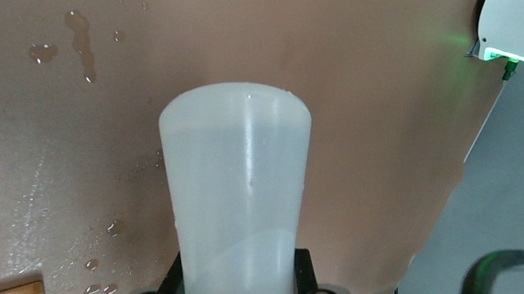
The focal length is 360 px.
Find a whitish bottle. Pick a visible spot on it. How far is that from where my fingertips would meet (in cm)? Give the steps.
Where the fingertips would meet: at (244, 265), depth ≈ 16.4 cm
Whitish bottle: at (239, 208), depth ≈ 12.4 cm
Forward = object depth - fingertip depth = 12.4 - 16.4 = -4.0 cm
Right of the fingertips ≈ 0.1 cm
Down from the fingertips ≈ -3.5 cm
Total distance = √(forward² + right² + down²) = √((-4.0)² + 0.1² + (-3.5)²) = 5.3 cm
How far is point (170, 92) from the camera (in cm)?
32.7
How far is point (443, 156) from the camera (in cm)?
72.4
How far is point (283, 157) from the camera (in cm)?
13.7
